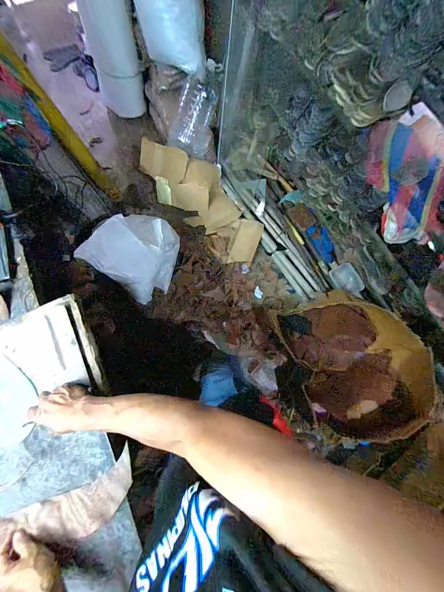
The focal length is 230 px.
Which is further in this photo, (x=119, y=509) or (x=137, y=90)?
(x=137, y=90)

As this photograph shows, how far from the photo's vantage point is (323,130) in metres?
1.027

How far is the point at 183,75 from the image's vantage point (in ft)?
4.016

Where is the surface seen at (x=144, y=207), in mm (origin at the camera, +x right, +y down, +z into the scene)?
(-515, -591, 1550)

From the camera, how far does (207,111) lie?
132.9cm

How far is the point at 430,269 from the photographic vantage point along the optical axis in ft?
3.285

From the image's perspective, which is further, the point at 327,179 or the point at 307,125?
the point at 327,179

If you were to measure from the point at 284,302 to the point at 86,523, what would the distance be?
124.6 centimetres

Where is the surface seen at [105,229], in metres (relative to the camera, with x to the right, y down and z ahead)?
(-0.487, -0.278, 0.968)

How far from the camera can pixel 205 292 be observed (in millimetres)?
1423

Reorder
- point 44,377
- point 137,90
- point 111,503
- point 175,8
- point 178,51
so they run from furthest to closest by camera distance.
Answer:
point 137,90, point 178,51, point 175,8, point 44,377, point 111,503

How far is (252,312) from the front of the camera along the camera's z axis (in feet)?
4.701

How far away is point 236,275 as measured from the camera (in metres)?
1.445

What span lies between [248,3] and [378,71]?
0.661 metres

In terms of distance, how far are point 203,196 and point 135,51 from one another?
951 mm

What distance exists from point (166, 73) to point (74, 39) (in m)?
1.205

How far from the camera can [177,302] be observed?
140.5 centimetres

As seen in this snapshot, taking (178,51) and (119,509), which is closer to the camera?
(119,509)

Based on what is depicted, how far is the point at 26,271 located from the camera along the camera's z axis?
0.597 m

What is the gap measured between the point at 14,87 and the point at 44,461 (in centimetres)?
109.4

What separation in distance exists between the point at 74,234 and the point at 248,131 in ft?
3.634

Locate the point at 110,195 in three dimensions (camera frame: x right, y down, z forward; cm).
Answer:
(-64.9, -58.6, 135.5)

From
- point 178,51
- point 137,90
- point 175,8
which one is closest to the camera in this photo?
point 175,8
